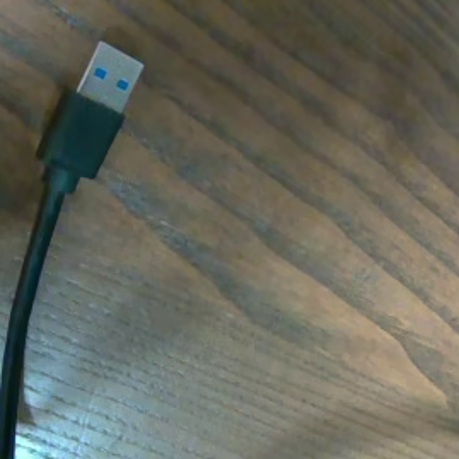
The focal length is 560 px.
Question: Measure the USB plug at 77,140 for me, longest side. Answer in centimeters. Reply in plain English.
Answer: Along its longest axis, the USB plug at 77,140 measures 3.4 cm.

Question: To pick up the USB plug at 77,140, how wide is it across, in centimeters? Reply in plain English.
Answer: The USB plug at 77,140 has a width of 1.4 cm.

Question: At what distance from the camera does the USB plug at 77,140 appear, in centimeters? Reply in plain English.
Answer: The distance between the camera and the USB plug at 77,140 comes out to 12.8 cm.

